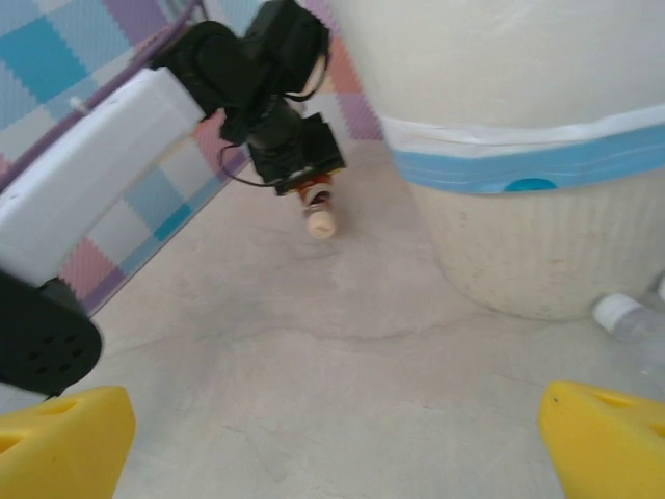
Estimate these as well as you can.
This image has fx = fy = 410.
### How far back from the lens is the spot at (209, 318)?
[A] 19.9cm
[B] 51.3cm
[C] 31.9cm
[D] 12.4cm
B

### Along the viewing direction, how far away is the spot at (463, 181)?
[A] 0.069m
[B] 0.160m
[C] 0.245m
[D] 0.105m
C

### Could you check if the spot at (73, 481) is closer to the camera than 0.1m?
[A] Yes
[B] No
A

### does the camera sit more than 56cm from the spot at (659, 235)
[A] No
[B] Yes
A

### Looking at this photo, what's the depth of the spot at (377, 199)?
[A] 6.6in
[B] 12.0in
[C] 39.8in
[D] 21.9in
D

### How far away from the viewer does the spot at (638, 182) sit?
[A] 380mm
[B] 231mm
B

